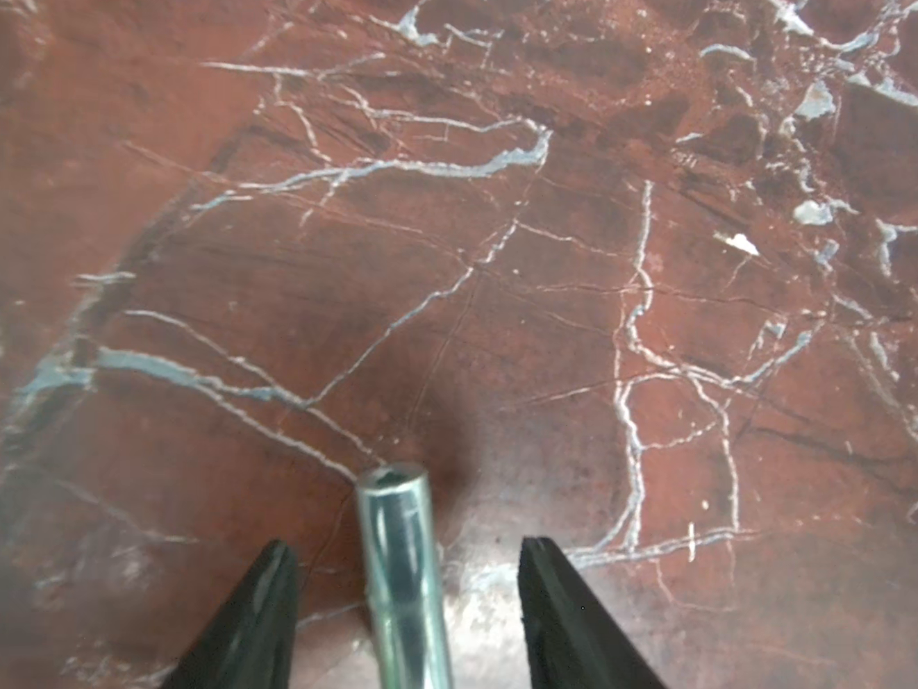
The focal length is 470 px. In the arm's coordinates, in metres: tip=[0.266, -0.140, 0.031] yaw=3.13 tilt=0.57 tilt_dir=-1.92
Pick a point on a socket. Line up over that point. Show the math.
Socket: at (403, 585)
Going straight down, the gripper lands at: (402, 545)
Offset right in the picture ≈ 0.001 m
Offset up in the picture ≈ -0.008 m
Picture right, in the arm's axes = (cos(yaw), sin(yaw)) = (cos(3.13), sin(3.13)) = (-1.000, 0.012)
Picture up, in the arm's axes = (-sin(yaw), cos(yaw)) = (-0.012, -1.000)
Move = offset right × picture right + offset up × picture up = 0.001 × (-1.000, 0.012) + (-0.008) × (-0.012, -1.000) = (-0.001, 0.008) m
New position = tip + move = (0.266, -0.140) + (-0.001, 0.008) = (0.265, -0.132) m
Distance to move = √((-0.001)² + 0.008²) = 0.008 m
Lined up to begin with (within 0.02 m)? 0.008 < 0.02, so yes
